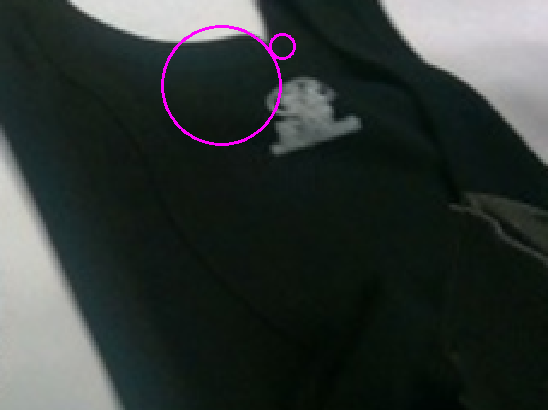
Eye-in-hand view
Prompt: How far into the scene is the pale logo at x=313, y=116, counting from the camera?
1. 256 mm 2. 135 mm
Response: 1.

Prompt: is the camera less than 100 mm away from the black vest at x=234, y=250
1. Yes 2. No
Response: 2.

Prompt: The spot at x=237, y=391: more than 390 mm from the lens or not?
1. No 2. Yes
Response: 1.

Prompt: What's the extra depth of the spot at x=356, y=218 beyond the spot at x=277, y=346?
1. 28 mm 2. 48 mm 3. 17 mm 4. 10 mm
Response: 2.

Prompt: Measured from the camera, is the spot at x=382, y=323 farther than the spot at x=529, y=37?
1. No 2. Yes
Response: 1.

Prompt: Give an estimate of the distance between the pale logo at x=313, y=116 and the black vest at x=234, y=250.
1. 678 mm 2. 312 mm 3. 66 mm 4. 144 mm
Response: 3.

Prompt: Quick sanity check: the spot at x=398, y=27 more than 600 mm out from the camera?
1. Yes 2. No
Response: 2.

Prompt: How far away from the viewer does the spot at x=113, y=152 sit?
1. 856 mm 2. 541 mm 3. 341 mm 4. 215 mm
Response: 4.

